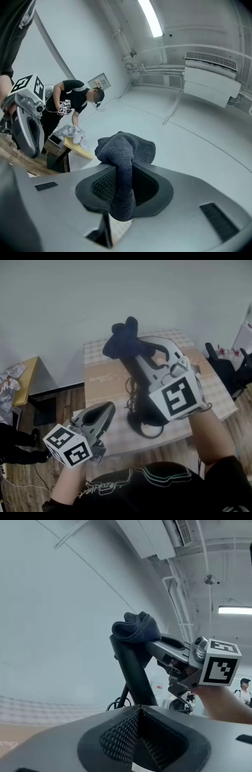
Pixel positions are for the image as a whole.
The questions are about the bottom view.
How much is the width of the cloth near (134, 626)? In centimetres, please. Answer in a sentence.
I'd put it at 5.9 centimeters.
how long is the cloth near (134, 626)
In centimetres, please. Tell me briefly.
Approximately 8.8 centimeters.
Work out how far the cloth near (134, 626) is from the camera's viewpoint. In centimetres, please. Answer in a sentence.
I'd estimate 19.8 centimeters.
